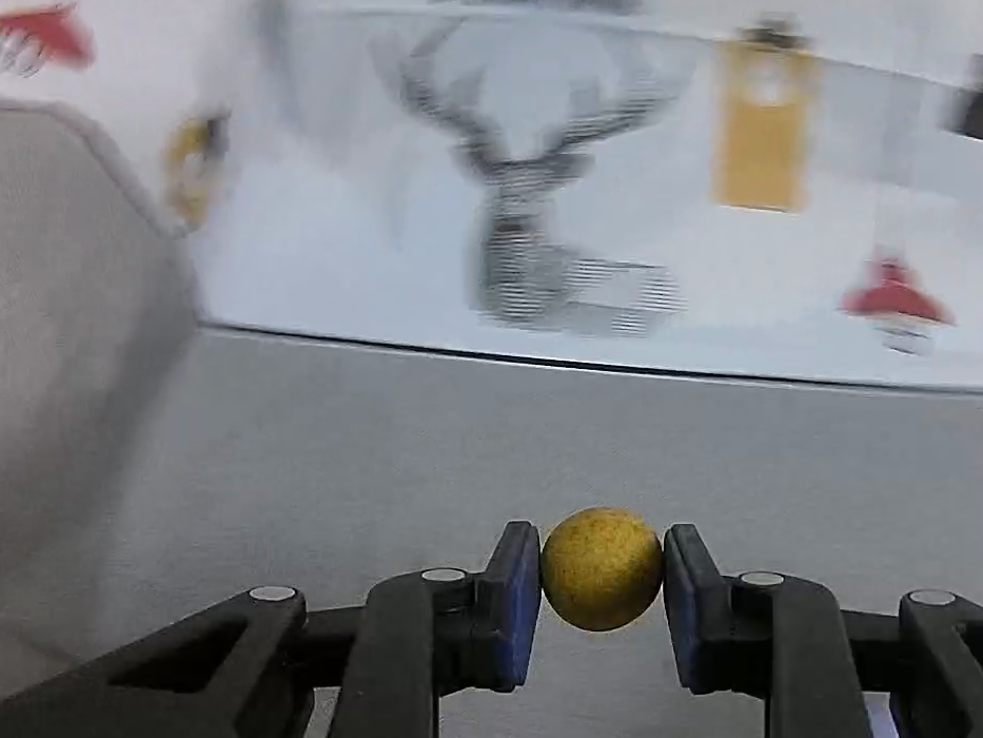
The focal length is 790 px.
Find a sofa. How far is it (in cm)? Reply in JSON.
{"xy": [734, 482], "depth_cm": 39.2}
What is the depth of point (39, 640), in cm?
22.4
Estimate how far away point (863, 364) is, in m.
0.470
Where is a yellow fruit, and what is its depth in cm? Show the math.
Pixel: (603, 584)
Edge pixels: (602, 507), (602, 632)
Size in pixels = 632 - 507 = 125 px
True size ≈ 2.2 cm
Depth = focal length · true size / size in pixels = 790 · 2.2 / 125 = 13.9 cm
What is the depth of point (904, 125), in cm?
49.9
